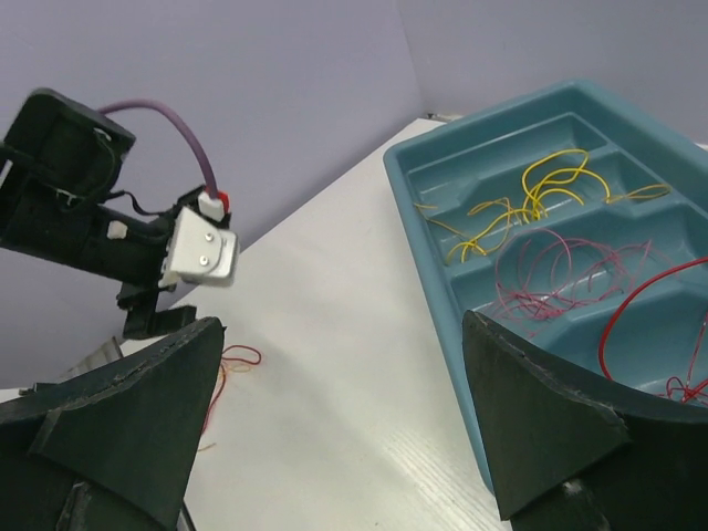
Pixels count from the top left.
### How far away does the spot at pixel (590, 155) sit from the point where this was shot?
About 53.5 cm.

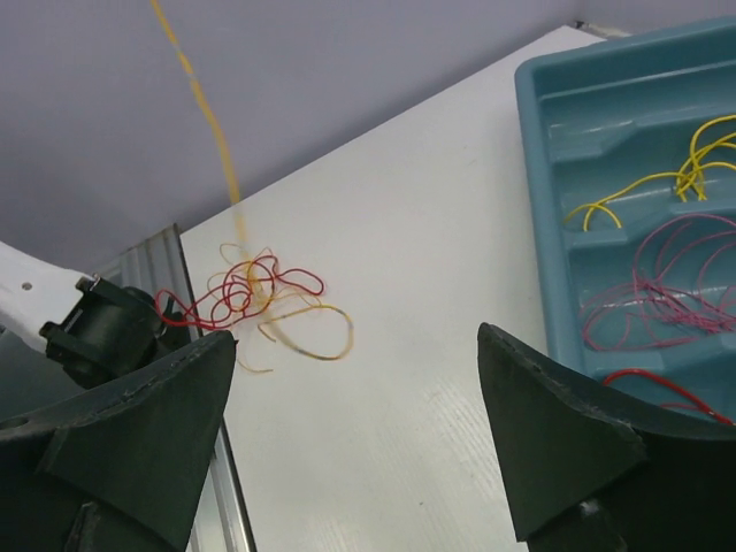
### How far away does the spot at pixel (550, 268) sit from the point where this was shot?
About 34.8 cm.

